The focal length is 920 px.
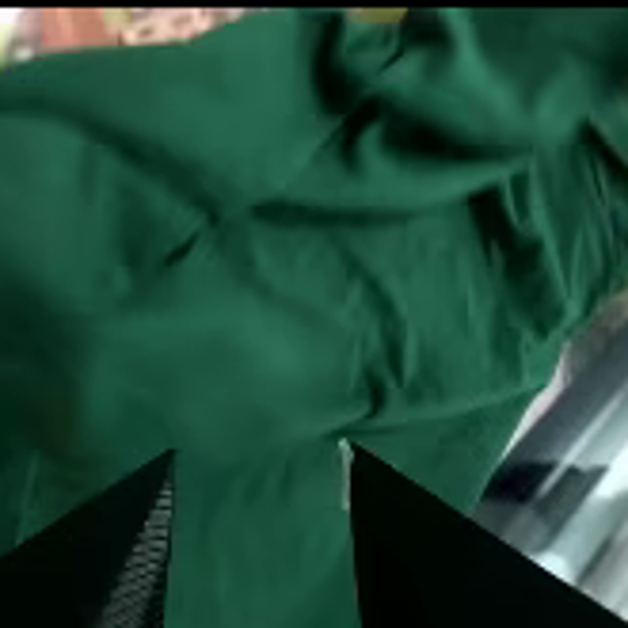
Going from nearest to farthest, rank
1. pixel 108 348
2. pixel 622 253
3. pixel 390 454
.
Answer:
1. pixel 108 348
2. pixel 390 454
3. pixel 622 253

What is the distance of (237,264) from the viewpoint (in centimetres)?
38.1

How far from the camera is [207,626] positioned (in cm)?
37.5

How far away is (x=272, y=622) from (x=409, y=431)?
121 millimetres

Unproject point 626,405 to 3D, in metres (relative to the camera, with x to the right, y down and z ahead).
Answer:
(0.231, 0.068, 0.693)

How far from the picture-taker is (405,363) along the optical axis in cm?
45.8

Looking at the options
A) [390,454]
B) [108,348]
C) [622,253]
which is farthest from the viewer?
[622,253]

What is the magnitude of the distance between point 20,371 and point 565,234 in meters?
0.381

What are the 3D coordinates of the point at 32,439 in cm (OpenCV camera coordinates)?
(-9.8, 4.4, 31.1)

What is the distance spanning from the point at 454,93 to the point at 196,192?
16.9 centimetres

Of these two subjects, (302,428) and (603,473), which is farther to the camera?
(603,473)

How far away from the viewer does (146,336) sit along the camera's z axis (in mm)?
340

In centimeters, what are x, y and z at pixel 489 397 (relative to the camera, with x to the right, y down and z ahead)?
(9.6, 4.6, 50.9)

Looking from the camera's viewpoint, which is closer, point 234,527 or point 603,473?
point 234,527

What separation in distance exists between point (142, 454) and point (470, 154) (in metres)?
0.249

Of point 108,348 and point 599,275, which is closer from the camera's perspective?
point 108,348

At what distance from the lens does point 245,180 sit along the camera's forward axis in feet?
1.239

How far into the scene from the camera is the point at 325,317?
1.376 feet

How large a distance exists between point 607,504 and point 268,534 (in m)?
0.360

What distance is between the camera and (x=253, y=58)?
38.1cm

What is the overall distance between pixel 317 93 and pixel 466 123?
0.103 metres

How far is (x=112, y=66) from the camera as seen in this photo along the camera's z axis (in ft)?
1.091

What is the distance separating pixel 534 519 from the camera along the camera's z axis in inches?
23.79
